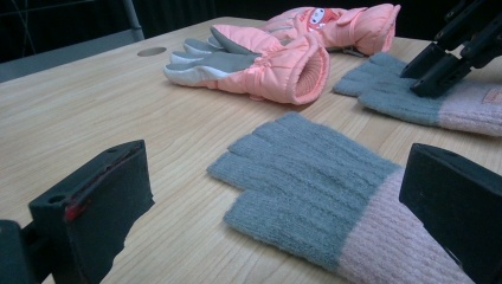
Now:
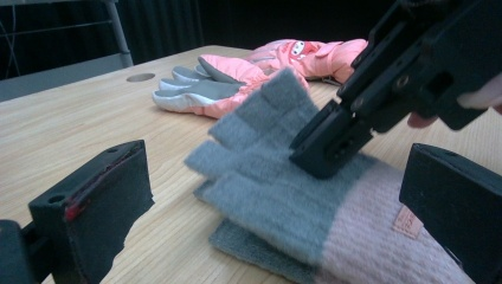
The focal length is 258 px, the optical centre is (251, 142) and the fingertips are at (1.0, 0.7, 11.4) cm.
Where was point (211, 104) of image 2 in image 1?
[225, 77]
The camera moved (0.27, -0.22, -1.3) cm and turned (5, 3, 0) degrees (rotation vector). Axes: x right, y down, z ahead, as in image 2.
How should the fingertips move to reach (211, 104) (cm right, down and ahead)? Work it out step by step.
Match in image 1: (225, 77)
Lens distortion: small
Corrected for the turn = (225, 77) rotated by (-5, -3, 0) degrees = (212, 100)
Shift in y = 100 − 104 = -4 px, too small to triangulate
Estimated depth ≈ 28.7 cm
Right of the camera = (x − centre x) × depth / focal length = (211 − 251) × 28.7 / 258 = -4.4 cm
Down from the camera = (y − centre y) × depth / focal length = (104 − 142) × 28.7 / 258 = -4.2 cm
From the fingertips = (right, down, depth) − fingertips = (-4.4, -4.2, 28.7) − (1.0, 0.7, 11.4) = (-5.4, -4.9, 17.3) cm
Would closing now pinch that exact spot? no
